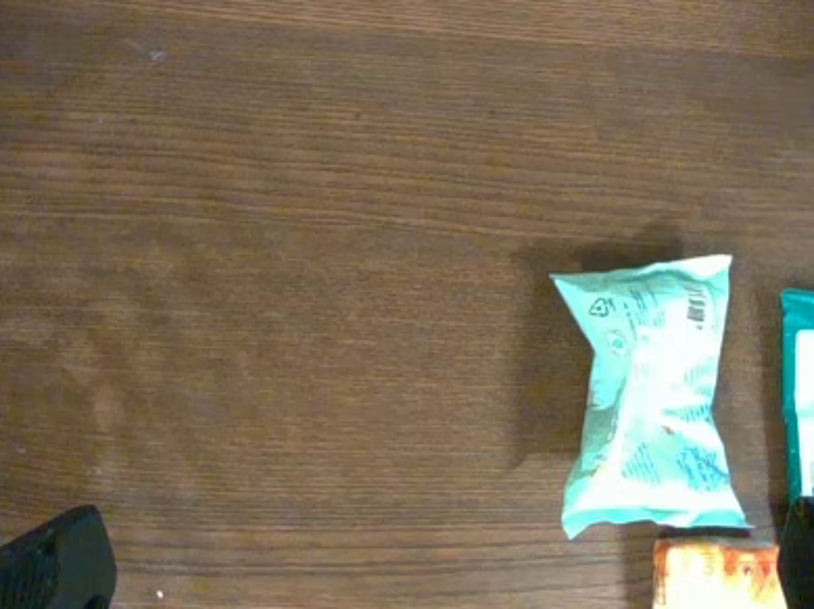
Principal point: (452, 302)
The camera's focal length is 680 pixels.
Report the 3D vector pointing from the gripper's fingertips to the packet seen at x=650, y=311. Axes: x forward, y left, z up. Units: mm.
Answer: 199, -88, 29
